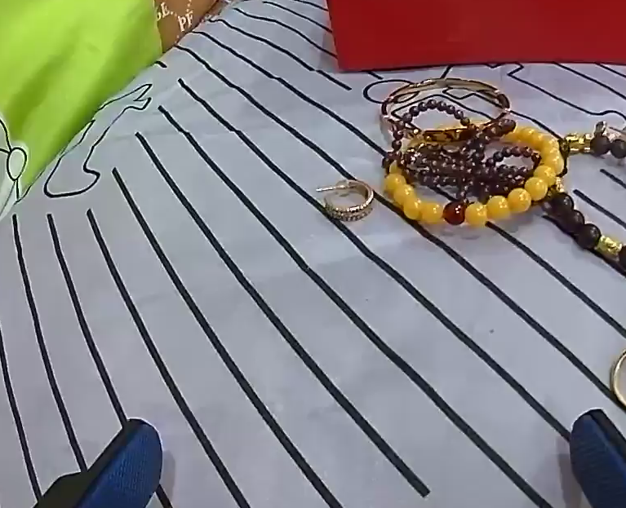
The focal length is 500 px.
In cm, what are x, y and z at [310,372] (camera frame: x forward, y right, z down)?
(13.7, -0.1, 3.3)

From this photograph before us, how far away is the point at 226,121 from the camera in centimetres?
23.2

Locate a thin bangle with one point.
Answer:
[448, 94]

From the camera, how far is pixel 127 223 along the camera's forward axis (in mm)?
195

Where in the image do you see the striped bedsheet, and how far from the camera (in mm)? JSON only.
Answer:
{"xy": [281, 395], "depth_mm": 134}

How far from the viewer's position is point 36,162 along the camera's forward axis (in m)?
0.253

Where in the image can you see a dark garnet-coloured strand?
(465, 169)

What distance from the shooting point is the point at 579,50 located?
21.2 cm

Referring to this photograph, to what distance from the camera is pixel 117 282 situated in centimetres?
17.4

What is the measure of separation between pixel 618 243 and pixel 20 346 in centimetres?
21.1

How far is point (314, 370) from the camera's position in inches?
5.40

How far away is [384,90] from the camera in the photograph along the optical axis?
226 millimetres

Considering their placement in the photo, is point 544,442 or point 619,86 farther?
point 619,86

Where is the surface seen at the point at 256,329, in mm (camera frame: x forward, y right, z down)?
(150, -17, 23)

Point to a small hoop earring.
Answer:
(348, 210)

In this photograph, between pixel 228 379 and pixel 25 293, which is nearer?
pixel 228 379

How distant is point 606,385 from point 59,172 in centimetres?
25.5

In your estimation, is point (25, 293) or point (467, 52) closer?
point (25, 293)

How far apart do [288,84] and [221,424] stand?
17.3cm

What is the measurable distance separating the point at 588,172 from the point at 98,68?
0.271 metres

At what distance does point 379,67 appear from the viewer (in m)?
0.238
